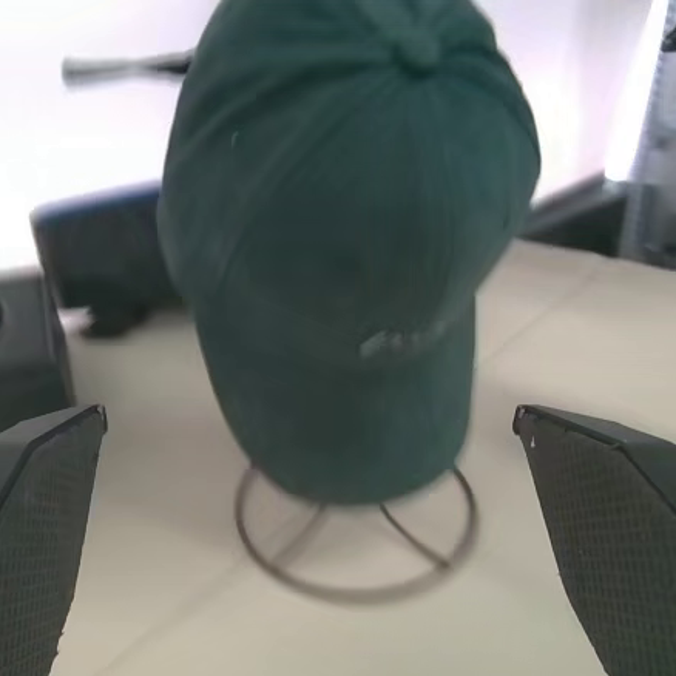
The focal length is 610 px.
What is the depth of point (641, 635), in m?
0.071
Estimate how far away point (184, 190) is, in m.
0.248
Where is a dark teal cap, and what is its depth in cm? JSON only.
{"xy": [351, 173], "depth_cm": 20.7}
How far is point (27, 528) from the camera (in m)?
0.071
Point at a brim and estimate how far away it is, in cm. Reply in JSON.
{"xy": [368, 428], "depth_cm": 28.2}
